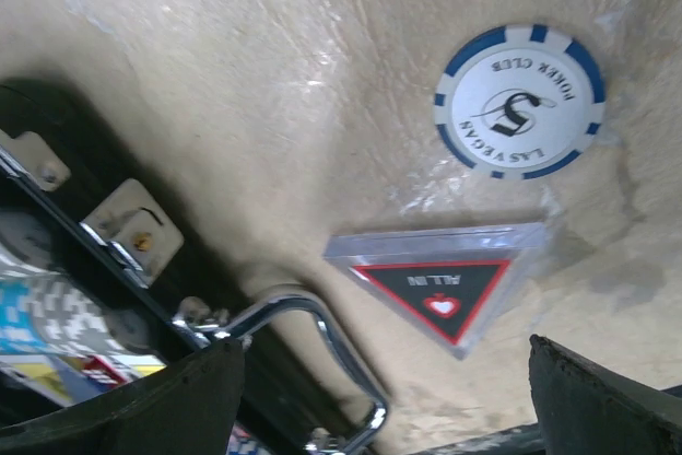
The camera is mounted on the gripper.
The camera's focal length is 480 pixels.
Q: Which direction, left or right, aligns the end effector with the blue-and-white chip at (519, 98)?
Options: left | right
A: right
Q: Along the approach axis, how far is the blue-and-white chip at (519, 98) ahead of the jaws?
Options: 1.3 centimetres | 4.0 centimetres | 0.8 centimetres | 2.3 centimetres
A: 2.3 centimetres
